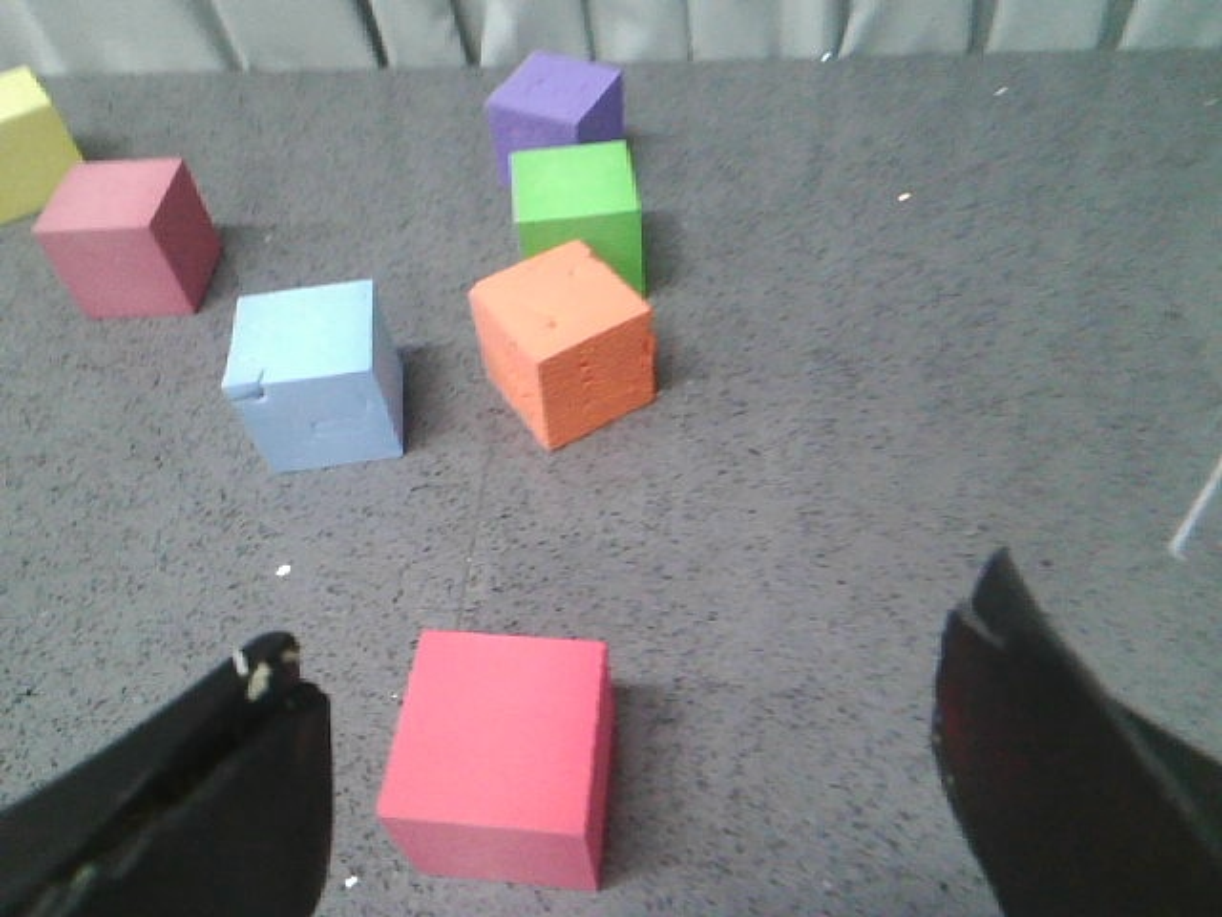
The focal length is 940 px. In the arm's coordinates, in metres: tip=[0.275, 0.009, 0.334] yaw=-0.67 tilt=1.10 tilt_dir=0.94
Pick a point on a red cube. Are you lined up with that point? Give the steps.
Red cube: at (501, 753)
Where the gripper would land if it went straight down: below the picture
Error right in the picture ≈ -0.051 m
Error up in the picture ≈ 0.068 m
Picture right, in the arm's axes = (cos(yaw), sin(yaw)) = (cos(-0.67), sin(-0.67)) = (0.784, -0.621)
Picture up, in the arm's axes = (-sin(yaw), cos(yaw)) = (0.621, 0.784)
Move = error right × picture right + error up × picture up = -0.051 × (0.784, -0.621) + 0.068 × (0.621, 0.784) = (0.002, 0.085) m
Target = tip + move = (0.275, 0.009) + (0.002, 0.085) = (0.277, 0.094) m
Length of the move = √(0.002² + 0.085²) = 0.085 m
Lined up (within 0.02 m)? 0.085 ≥ 0.02, so no
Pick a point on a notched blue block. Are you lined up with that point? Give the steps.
Notched blue block: at (312, 371)
Where the gripper would land if it went straight down: below the picture
Error right in the picture ≈ -0.143 m
Error up in the picture ≈ 0.238 m
Picture right, in the arm's axes = (cos(yaw), sin(yaw)) = (cos(-0.67), sin(-0.67)) = (0.784, -0.621)
Picture up, in the arm's axes = (-sin(yaw), cos(yaw)) = (0.621, 0.784)
Move = error right × picture right + error up × picture up = -0.143 × (0.784, -0.621) + 0.238 × (0.621, 0.784) = (0.036, 0.275) m
Target = tip + move = (0.275, 0.009) + (0.036, 0.275) = (0.311, 0.284) m
Length of the move = √(0.036² + 0.275²) = 0.277 m
Lined up (within 0.02 m)? 0.277 ≥ 0.02, so no
